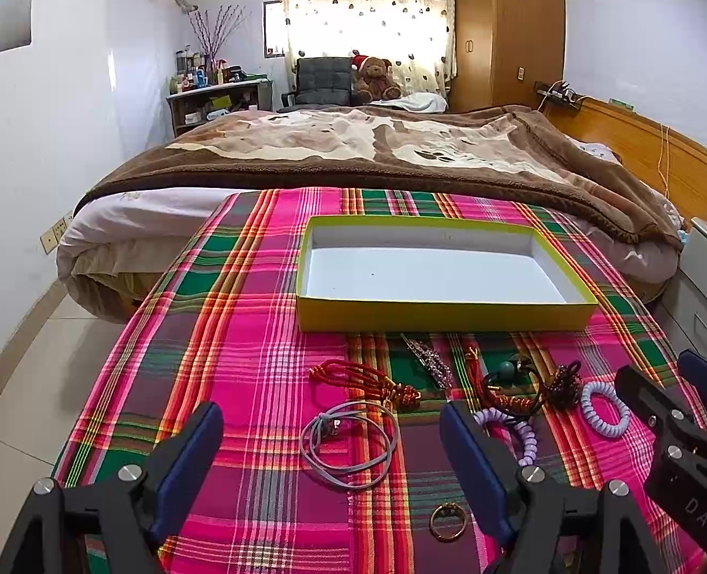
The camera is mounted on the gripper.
Prompt: Find the depth of the point at (x=108, y=243).
Response: In this image, the depth of the point at (x=108, y=243) is roughly 57.0 centimeters.

Prompt: From the viewpoint of this shot, is the point at (x=429, y=188) under 30 centimeters away? Reply YES or NO.
Response: NO

Prompt: Does the point at (x=397, y=210) appear deeper in the image than the point at (x=319, y=359)? Reply YES or NO.
Response: YES

Prompt: Let me know whether the point at (x=128, y=410) is farther from the camera than 10 centimeters. Reply YES or NO.
Response: YES

Prompt: What's the depth to the point at (x=294, y=365)?
Response: The camera's distance to the point at (x=294, y=365) comes out to 22.9 centimeters.

Prompt: Say the depth of the point at (x=335, y=509).
Response: From the lens, the point at (x=335, y=509) is about 14.8 centimeters away.

Prompt: Between the point at (x=429, y=188) and the point at (x=319, y=359), how far is it?
Response: The point at (x=429, y=188) lies at a distance from the point at (x=319, y=359) of about 49.2 centimeters.

